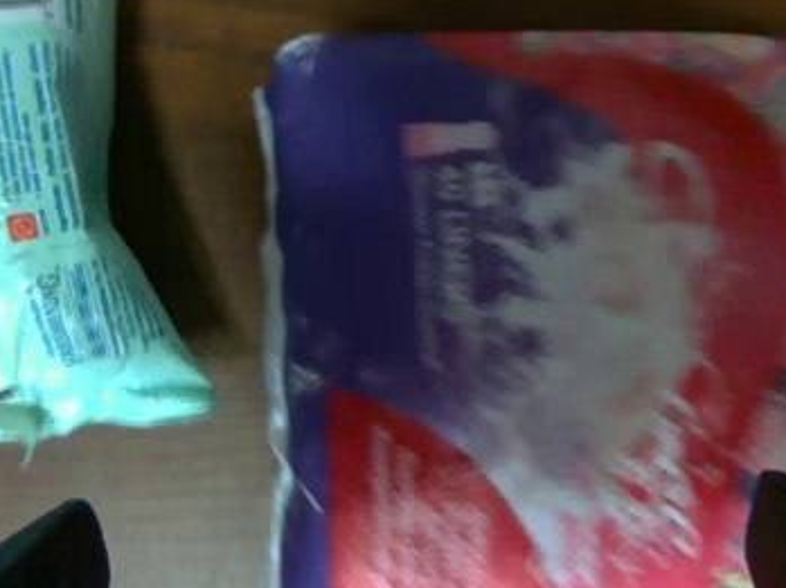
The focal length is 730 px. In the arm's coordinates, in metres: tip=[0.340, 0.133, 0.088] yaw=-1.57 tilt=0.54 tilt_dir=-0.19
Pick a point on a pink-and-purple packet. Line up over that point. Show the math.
Pink-and-purple packet: at (566, 244)
Spot straight below the gripper: (384, 501)
Error right in the image: about 0.035 m
Error up in the image: about 0.047 m
Image right, in the arm's axes = (cos(yaw), sin(yaw)) = (cos(-1.57), sin(-1.57)) = (0.001, -1.000)
Image up, in the arm's axes = (-sin(yaw), cos(yaw)) = (1.000, 0.001)
Move = error right * image right + error up * image up = 0.035 * (0.001, -1.000) + 0.047 * (1.000, 0.001) = (0.047, -0.035) m
Target = tip + move = (0.340, 0.133) + (0.047, -0.035) = (0.387, 0.098) m
Distance to move = sqrt(0.047^2 + (-0.035)^2) = 0.059 m
Already lined up (within 0.02 m)? 0.059 >= 0.02, so no
